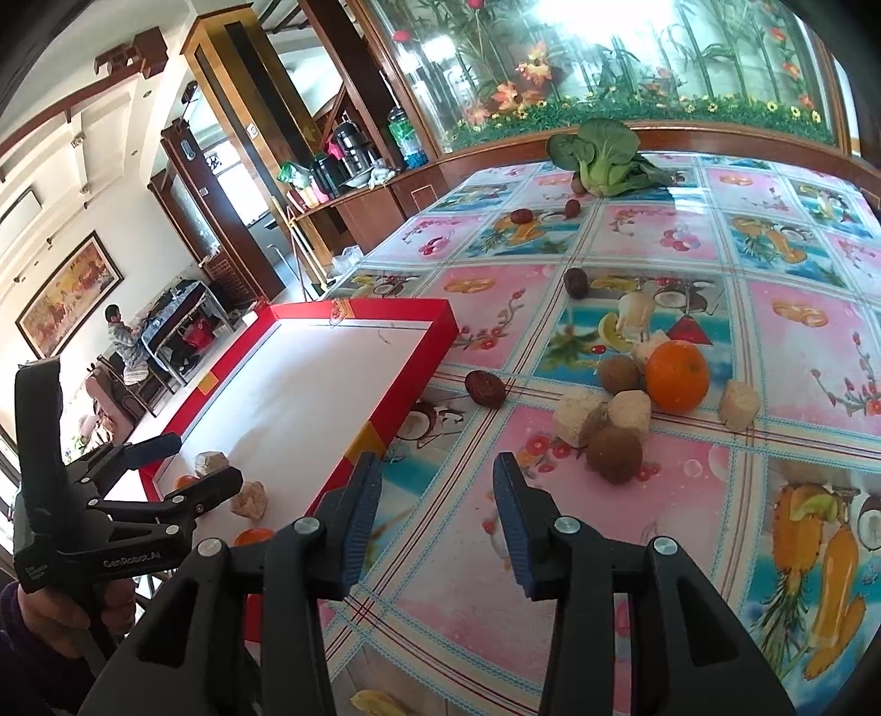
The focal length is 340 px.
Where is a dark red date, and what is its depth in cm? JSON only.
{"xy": [484, 388], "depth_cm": 19.0}
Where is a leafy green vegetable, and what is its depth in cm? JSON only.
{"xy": [603, 154], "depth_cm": 30.9}
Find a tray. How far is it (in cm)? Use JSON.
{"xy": [396, 407], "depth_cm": 20.4}
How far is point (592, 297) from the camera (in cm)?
22.7
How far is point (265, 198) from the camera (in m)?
1.881
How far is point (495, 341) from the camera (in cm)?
23.6
